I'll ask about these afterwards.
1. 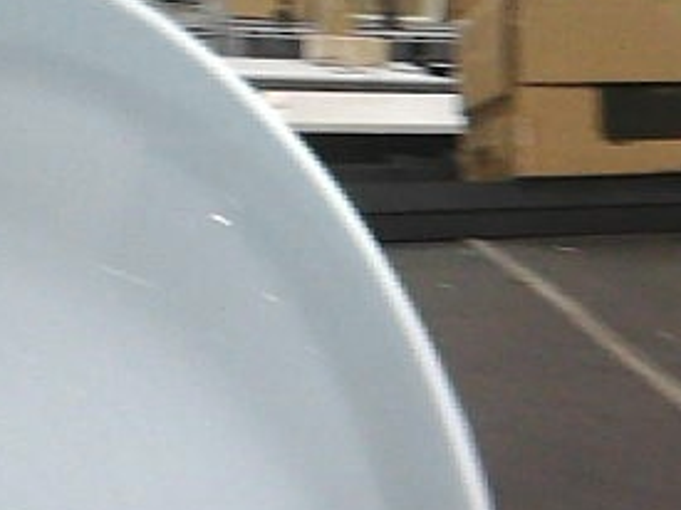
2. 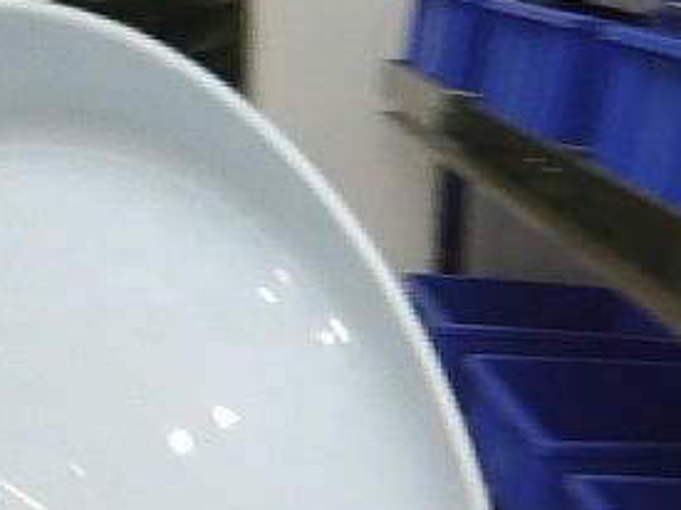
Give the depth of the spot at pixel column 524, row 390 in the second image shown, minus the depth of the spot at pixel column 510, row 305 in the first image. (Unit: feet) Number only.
2.0
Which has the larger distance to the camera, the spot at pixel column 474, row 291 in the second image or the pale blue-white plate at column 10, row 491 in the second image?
spot at pixel column 474, row 291 in the second image
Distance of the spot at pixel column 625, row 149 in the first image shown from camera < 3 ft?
no
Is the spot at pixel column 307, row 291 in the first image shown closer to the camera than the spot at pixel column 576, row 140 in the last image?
yes
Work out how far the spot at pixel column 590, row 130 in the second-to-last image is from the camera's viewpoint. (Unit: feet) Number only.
5.3
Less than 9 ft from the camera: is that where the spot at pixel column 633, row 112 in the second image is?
yes
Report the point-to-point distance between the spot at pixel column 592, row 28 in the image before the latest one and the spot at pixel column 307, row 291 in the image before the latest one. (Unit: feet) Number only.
4.8
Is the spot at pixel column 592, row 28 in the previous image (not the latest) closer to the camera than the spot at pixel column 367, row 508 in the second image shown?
no
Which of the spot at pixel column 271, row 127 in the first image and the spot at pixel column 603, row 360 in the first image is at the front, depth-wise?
spot at pixel column 271, row 127 in the first image
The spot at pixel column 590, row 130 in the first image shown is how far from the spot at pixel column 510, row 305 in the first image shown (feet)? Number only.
1.5
